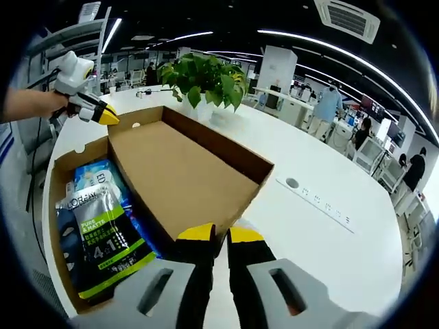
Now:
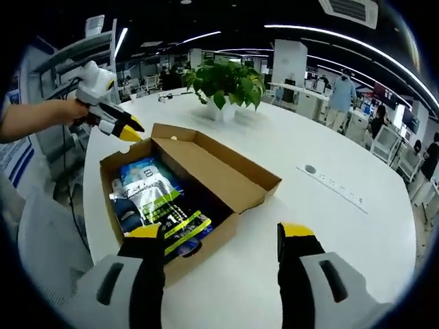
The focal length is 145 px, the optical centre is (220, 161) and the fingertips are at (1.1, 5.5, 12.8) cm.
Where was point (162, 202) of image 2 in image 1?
[103, 220]
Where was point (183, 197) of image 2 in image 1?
[130, 214]
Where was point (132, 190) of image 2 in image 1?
[77, 200]
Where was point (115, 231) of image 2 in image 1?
[54, 250]
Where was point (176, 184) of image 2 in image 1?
[126, 197]
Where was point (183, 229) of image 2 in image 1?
[122, 260]
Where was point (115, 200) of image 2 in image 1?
[60, 210]
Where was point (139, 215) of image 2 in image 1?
[78, 234]
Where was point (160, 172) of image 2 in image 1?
[113, 178]
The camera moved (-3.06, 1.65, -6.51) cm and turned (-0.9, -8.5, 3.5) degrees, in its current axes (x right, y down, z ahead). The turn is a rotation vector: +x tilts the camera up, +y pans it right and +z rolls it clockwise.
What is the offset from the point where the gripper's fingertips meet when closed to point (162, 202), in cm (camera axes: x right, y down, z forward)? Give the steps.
Match in image 1: (103, 220)
Lens distortion: too large to triangulate
Estimated depth ≈ 21.8 cm
Right of the camera ≈ -9.6 cm
Down from the camera ≈ 6.7 cm
From the fingertips = (right, down, depth) - fingertips = (-9.6, 6.7, 21.8) - (1.1, 5.5, 12.8) = (-10.7, 1.2, 9.0) cm
If I closed now, would that point be between the fingertips? no
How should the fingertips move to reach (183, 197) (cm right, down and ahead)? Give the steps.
Match in image 1: (130, 214)
Lens distortion: too large to triangulate
Estimated depth ≈ 23.4 cm
Right of the camera ≈ -6.2 cm
Down from the camera ≈ 5.9 cm
From the fingertips = (right, down, depth) - fingertips = (-6.2, 5.9, 23.4) - (1.1, 5.5, 12.8) = (-7.3, 0.4, 10.6) cm
If I closed now, would that point be between the fingertips? no
